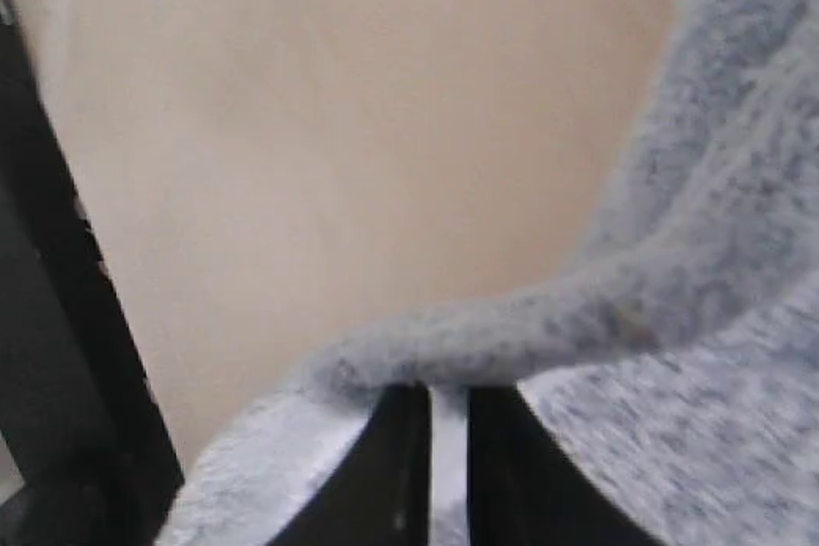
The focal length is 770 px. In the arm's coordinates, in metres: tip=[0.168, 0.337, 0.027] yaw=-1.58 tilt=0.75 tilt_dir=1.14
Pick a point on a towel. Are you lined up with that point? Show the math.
Towel: at (786, 239)
Where the gripper would land, going straight down: (556, 383)
Gap right in the picture ≈ 0.039 m
Gap up in the picture ≈ 0.029 m
Picture right, in the arm's axes = (cos(yaw), sin(yaw)) = (cos(-1.58), sin(-1.58)) = (-0.009, -1.000)
Picture up, in the arm's axes = (-sin(yaw), cos(yaw)) = (1.000, -0.009)
Move = gap right × picture right + gap up × picture up = 0.039 × (-0.009, -1.000) + 0.029 × (1.000, -0.009) = (0.029, -0.039) m
Target = tip + move = (0.168, 0.337) + (0.029, -0.039) = (0.197, 0.298) m
Length of the move = √(0.029² + (-0.039)²) = 0.049 m
Lined up (within 0.02 m)? 0.049 ≥ 0.02, so no
